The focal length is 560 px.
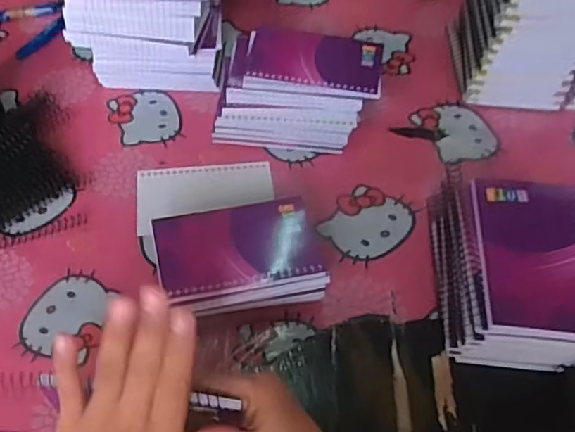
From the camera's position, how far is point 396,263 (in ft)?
1.686

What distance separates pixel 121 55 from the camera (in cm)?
60.7

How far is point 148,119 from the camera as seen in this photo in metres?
0.604

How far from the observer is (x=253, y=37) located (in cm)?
60.9

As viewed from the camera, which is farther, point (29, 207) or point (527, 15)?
point (527, 15)

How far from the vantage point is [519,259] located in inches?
17.15

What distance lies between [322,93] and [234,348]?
0.876ft

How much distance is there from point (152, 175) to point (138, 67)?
13.9 centimetres

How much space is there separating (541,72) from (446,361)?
32.9 centimetres

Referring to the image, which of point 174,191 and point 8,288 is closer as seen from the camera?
point 8,288

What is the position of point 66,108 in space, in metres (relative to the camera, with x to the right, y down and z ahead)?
(-0.240, -0.116, 0.601)

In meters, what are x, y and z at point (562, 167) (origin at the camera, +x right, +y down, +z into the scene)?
(0.260, -0.043, 0.596)

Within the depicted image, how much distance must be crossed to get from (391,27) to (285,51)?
0.618ft

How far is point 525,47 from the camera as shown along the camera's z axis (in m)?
0.623

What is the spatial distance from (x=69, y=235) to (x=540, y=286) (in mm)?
389

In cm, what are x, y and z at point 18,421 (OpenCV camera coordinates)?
(-20.3, 15.6, 39.1)

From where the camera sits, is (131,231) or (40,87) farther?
(40,87)

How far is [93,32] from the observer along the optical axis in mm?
568

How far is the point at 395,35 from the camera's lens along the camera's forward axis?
0.713 meters

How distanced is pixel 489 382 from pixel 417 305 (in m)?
0.080

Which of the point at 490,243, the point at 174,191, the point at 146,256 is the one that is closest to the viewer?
the point at 490,243

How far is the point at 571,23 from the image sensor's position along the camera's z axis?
58.7cm

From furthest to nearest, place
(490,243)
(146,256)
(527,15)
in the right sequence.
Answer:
(527,15) > (146,256) > (490,243)
